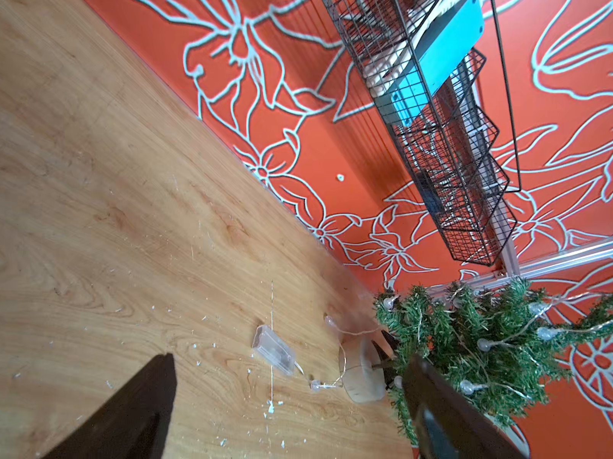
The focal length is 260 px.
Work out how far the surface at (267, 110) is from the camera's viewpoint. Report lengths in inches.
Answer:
I'd say 18.4 inches.
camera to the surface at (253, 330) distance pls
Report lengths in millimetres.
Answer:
The depth is 372 millimetres.
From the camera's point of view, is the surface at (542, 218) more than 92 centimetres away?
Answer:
no
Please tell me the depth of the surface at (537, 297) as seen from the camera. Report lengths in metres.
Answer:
Around 0.374 metres.
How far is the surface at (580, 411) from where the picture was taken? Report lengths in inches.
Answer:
It's about 24.6 inches away.
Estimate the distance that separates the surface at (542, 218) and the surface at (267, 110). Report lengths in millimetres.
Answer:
Approximately 708 millimetres.
